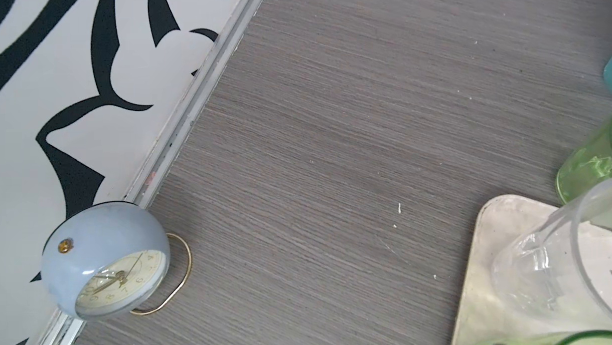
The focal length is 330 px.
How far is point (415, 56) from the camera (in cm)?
39.3
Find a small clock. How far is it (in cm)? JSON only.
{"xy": [104, 267], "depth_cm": 24.3}
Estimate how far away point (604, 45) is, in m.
0.380
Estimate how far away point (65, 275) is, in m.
0.234
